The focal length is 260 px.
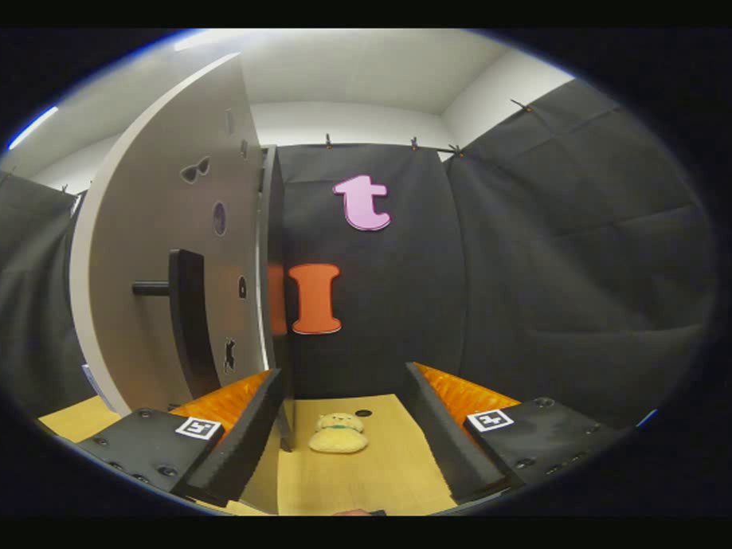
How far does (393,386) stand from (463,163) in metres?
1.116

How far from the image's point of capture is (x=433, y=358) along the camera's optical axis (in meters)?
0.965

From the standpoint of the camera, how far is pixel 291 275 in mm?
908

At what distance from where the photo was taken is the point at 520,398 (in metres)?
0.705

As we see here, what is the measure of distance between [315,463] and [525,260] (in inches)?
37.24

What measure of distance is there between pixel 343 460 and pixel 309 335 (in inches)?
20.63

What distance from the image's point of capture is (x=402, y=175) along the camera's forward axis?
102.6 cm

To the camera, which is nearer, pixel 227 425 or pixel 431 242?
pixel 227 425

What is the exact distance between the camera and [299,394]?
898 millimetres

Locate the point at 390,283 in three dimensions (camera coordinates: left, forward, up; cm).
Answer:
(-9.3, 96.8, -3.7)

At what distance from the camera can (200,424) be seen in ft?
0.218

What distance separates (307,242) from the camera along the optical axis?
0.938 meters

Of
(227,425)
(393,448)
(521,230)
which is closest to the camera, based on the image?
(227,425)

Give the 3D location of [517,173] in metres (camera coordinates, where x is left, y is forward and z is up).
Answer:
(-0.557, 0.764, 0.419)

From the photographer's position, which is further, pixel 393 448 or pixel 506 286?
pixel 506 286

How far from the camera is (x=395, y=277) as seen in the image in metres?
0.972

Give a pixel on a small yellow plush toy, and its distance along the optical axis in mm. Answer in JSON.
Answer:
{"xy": [338, 434], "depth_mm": 564}

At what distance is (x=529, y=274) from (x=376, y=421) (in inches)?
29.73

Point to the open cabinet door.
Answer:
[166,249]

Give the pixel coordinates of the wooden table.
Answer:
[381,480]
